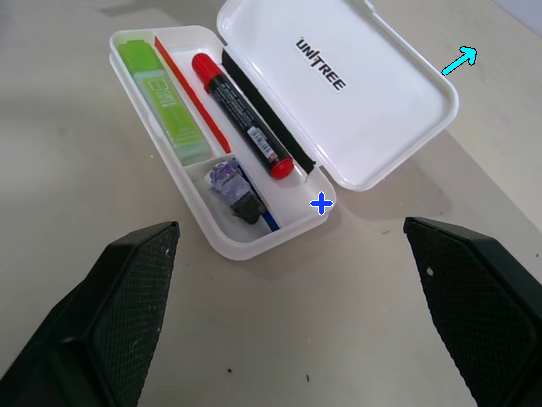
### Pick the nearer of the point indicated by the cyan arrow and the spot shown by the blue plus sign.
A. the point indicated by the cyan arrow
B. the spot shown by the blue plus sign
B

